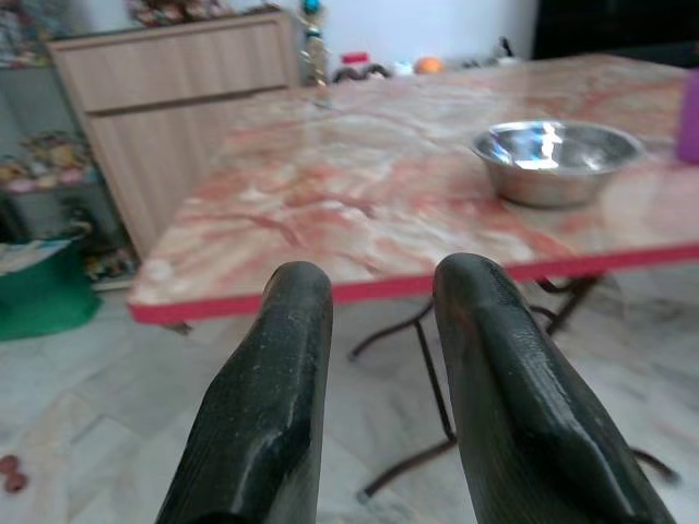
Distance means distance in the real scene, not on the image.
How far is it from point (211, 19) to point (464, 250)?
1053 millimetres

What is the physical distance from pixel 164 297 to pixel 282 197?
0.617ft

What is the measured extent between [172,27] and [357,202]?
0.920 meters

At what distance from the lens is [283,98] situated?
951mm

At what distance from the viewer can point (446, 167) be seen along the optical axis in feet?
1.675

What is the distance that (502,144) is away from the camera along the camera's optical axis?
453mm

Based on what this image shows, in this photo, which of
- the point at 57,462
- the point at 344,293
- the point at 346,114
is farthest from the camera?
the point at 57,462

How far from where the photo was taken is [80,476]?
1.033 meters

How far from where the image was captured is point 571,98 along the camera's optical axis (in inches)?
29.18

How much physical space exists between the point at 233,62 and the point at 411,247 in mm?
981

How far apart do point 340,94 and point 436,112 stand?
0.283m

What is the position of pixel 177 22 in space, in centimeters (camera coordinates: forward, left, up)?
(109.9, 43.7, 59.6)

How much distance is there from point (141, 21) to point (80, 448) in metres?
1.096

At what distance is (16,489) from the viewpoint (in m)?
1.020

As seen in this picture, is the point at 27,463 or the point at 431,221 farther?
the point at 27,463

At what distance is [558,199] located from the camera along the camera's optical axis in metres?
0.390

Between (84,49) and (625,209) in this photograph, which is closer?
(625,209)

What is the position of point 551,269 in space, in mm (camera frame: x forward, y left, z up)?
(339, -154, -7)

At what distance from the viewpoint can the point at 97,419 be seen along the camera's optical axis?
1.183 m

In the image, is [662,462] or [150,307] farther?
[662,462]

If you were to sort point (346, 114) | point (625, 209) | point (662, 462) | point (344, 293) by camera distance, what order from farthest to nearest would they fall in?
point (662, 462) → point (346, 114) → point (625, 209) → point (344, 293)

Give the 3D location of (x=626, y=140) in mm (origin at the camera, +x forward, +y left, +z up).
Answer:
(412, -259, 113)

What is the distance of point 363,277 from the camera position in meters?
0.332
